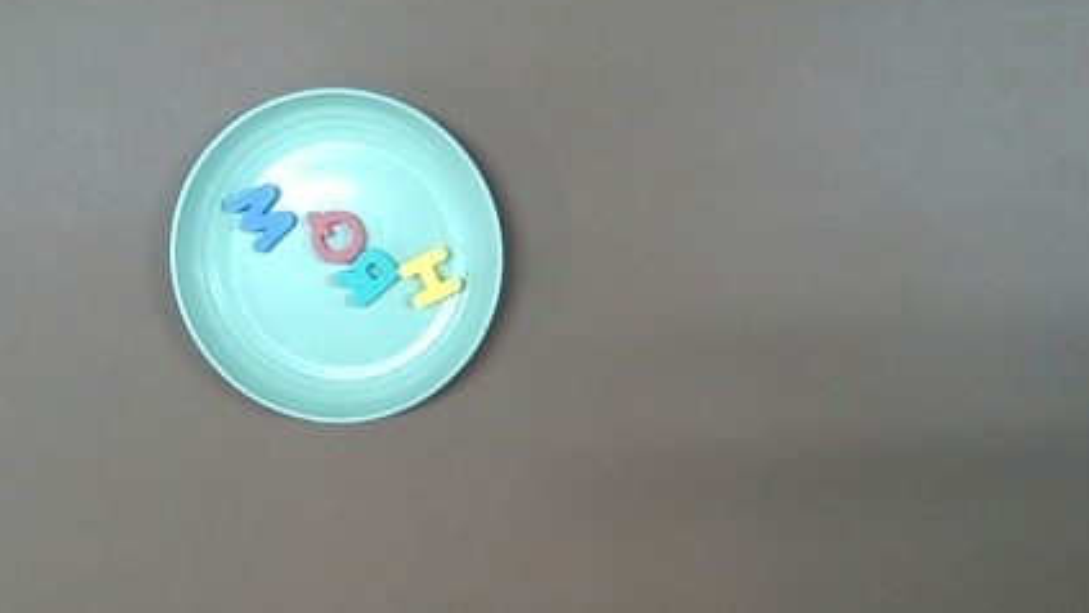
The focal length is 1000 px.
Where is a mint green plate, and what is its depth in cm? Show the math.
Pixel: (274, 315)
Endpoints: (335, 91), (335, 421)
Size in the image = 421 − 91 = 330 px
True size ≈ 19.9 cm
Depth = focal length × true size ÷ size in the image = 1000 × 19.9 ÷ 330 = 60.3 cm
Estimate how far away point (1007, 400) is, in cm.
62.7
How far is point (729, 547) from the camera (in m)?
0.642
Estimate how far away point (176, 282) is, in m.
0.599
